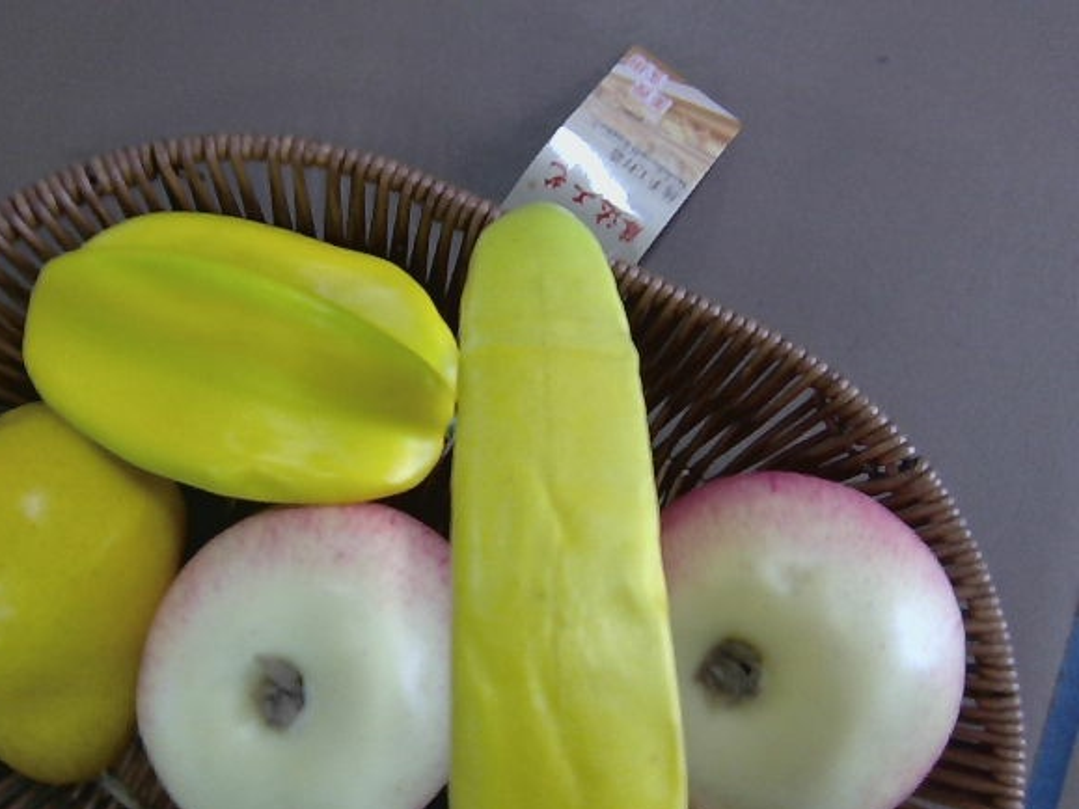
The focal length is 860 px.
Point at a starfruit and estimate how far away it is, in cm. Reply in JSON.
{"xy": [239, 381], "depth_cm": 19.0}
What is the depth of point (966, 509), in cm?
25.9
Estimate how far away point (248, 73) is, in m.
0.266
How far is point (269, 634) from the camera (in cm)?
17.5
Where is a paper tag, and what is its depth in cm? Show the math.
Location: (621, 150)
Edges: (565, 122), (680, 208)
Size in pixels = √((680 − 565)² + (208 − 122)²) = 144 px
Physical size ≈ 4.3 cm
Distance = focal length × physical size / size in pixels = 860 × 4.3 / 144 = 25.7 cm
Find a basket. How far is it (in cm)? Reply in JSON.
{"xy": [817, 429], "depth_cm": 22.6}
